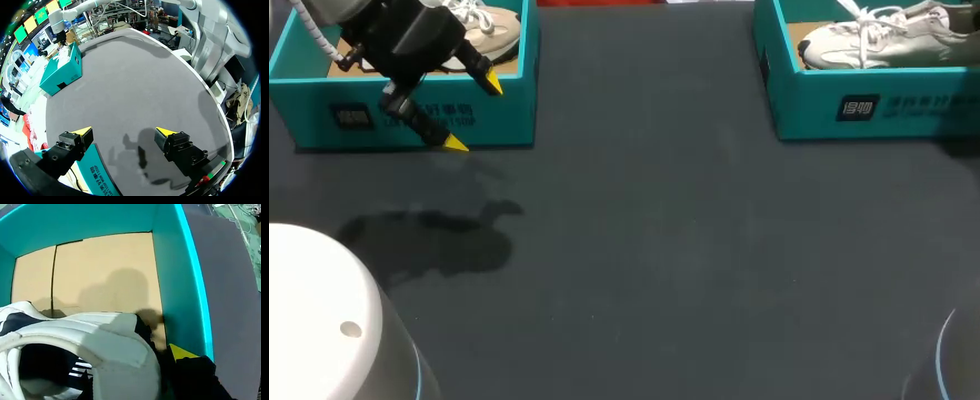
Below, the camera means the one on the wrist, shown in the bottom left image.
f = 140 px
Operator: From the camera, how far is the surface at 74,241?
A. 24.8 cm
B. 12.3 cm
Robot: A. 24.8 cm
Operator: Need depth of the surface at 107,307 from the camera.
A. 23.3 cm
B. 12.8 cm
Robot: A. 23.3 cm
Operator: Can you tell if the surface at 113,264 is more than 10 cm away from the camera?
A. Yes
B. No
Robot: A. Yes
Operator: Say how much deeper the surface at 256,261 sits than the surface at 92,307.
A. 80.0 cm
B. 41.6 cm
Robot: A. 80.0 cm
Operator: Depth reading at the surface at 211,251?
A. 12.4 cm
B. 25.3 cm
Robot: B. 25.3 cm
